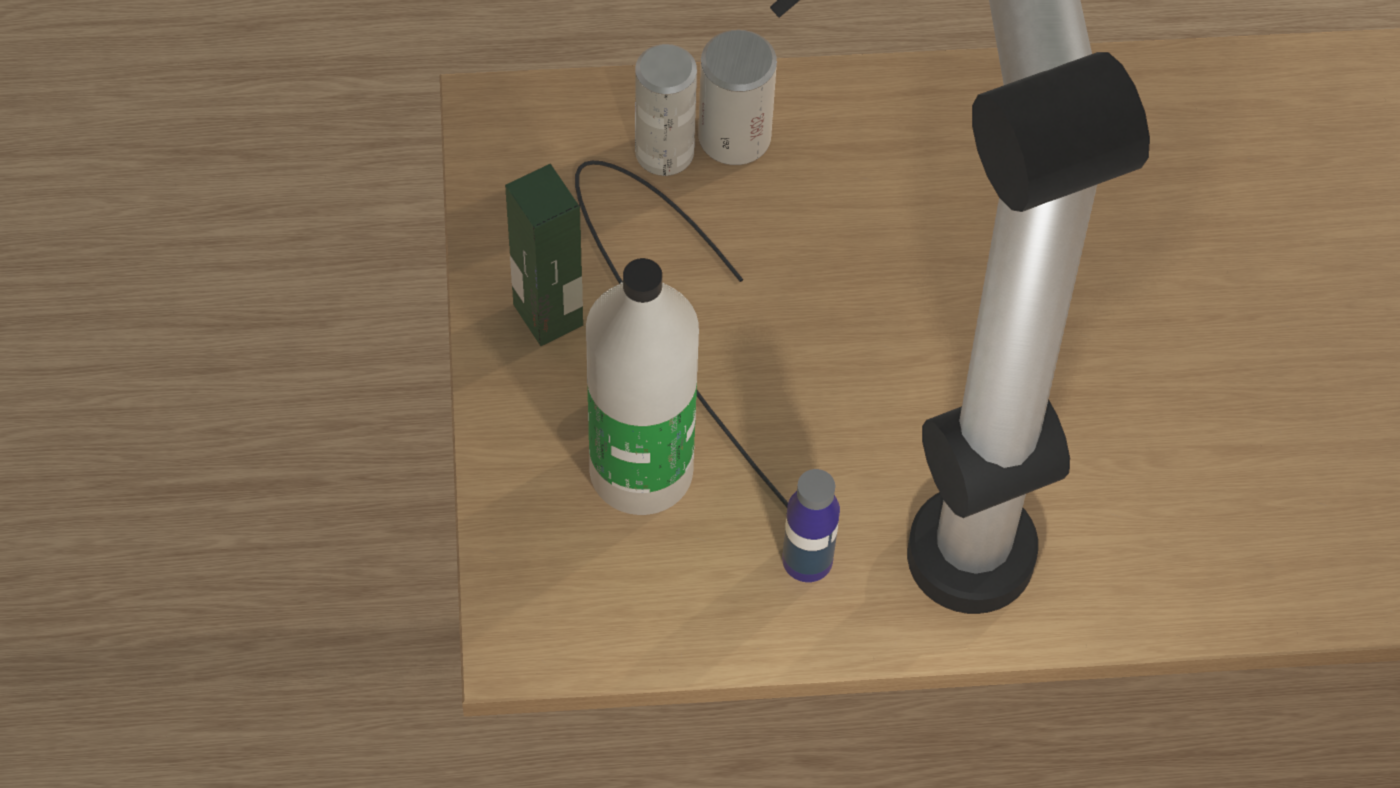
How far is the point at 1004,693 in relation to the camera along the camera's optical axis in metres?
3.009

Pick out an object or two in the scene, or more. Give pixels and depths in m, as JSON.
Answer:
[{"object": "bottle", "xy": [641, 391], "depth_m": 2.243}]

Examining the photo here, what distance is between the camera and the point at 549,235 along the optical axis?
2.361 metres

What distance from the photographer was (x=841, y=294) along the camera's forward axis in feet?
8.324

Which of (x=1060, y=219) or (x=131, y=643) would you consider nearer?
(x=1060, y=219)

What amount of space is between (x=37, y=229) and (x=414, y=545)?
23.40 inches

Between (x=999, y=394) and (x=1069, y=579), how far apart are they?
1.108 ft

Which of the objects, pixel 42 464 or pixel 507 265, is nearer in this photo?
pixel 507 265

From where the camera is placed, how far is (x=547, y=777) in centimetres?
295.3

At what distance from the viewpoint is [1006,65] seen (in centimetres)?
192.5

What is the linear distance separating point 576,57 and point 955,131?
875 mm

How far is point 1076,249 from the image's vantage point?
6.454 feet

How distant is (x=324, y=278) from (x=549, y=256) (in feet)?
2.966

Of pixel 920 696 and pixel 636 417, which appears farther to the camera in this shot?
pixel 920 696

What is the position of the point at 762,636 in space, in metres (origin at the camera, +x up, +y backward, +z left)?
(-0.199, -2.373, -0.051)

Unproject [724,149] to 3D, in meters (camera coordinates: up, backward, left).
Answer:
(0.218, -2.578, -0.022)

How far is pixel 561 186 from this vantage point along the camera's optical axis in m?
2.359

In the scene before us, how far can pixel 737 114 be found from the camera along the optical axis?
8.295ft
